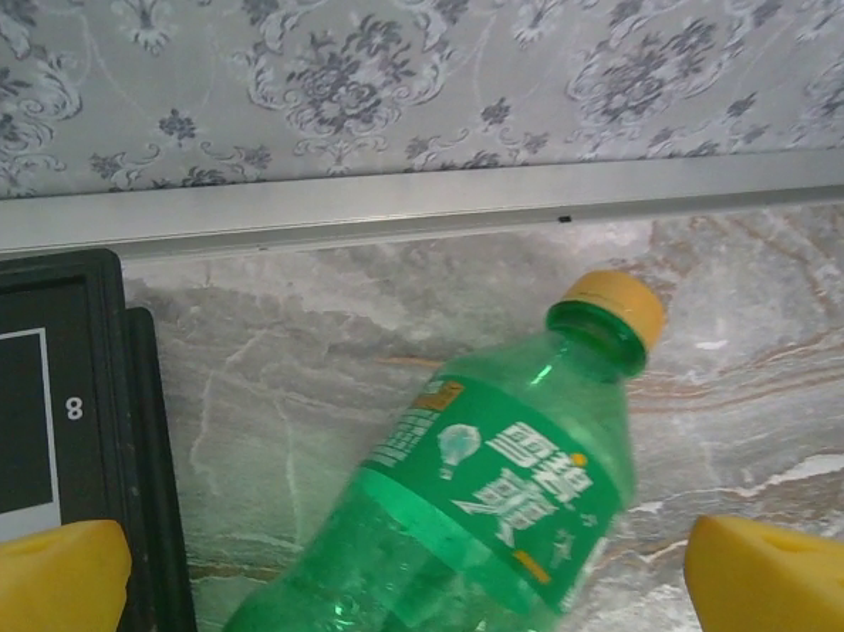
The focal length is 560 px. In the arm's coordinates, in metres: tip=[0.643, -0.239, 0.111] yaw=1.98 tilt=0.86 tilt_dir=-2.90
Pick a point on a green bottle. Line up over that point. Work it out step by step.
Green bottle: at (451, 557)
Where the gripper would land: (380, 556)
Gap right in the picture ≈ 0.014 m
Gap up in the picture ≈ -0.001 m
Picture right, in the arm's axes = (cos(yaw), sin(yaw)) = (cos(1.98), sin(1.98)) = (-0.398, 0.917)
Picture up, in the arm's axes = (-sin(yaw), cos(yaw)) = (-0.917, -0.398)
Move = gap right * picture right + gap up * picture up = 0.014 * (-0.398, 0.917) + (-0.001) * (-0.917, -0.398) = (-0.005, 0.013) m
Target = tip + move = (0.643, -0.239) + (-0.005, 0.013) = (0.638, -0.226) m
Length of the move = sqrt((-0.005)^2 + 0.013^2) = 0.014 m
Lined up already (within 0.02 m)? 0.014 < 0.02, so yes
